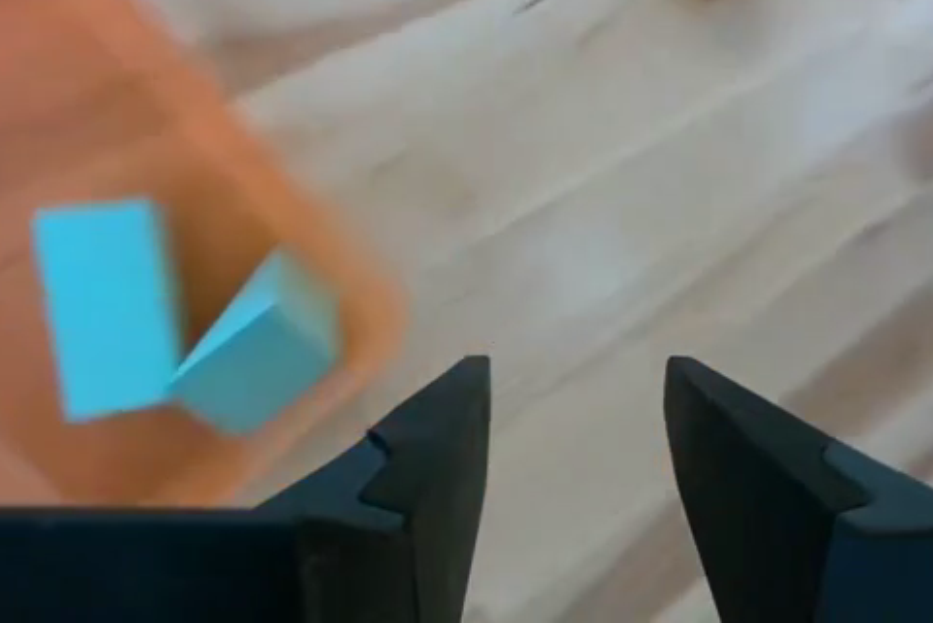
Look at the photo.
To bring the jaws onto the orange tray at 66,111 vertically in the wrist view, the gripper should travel 37 millimetres up.
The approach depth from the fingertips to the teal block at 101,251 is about 78 millimetres.
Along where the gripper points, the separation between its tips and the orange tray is 118 millimetres.
